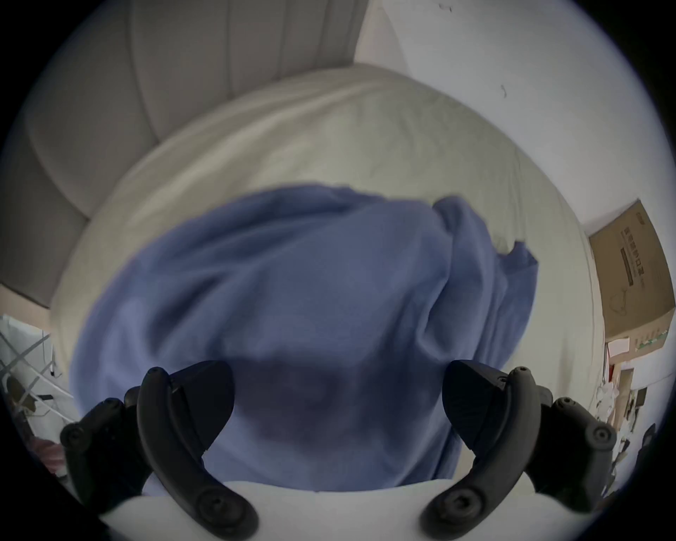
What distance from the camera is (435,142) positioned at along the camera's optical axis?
262mm

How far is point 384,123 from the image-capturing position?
0.25 m

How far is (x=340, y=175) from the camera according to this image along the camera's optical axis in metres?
0.19

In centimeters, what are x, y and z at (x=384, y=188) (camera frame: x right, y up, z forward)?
(4.7, 8.5, 19.1)

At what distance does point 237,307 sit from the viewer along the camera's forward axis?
4.83 inches

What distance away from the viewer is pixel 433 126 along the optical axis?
0.967ft

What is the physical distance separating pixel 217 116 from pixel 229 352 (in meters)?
0.33

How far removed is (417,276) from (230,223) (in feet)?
0.55

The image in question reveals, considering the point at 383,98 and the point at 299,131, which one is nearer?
the point at 299,131

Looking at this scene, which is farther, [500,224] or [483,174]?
[483,174]

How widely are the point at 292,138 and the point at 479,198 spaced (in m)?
0.26

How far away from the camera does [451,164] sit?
24.2 cm

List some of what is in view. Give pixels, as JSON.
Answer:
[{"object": "shirt", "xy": [311, 292]}]

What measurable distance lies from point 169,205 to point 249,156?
100 millimetres

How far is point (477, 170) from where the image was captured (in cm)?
25.8

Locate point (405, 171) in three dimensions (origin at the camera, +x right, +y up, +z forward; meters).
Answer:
(0.079, 0.118, 0.210)

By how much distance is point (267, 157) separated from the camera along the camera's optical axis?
18.5 centimetres

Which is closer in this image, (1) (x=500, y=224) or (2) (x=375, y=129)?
(1) (x=500, y=224)
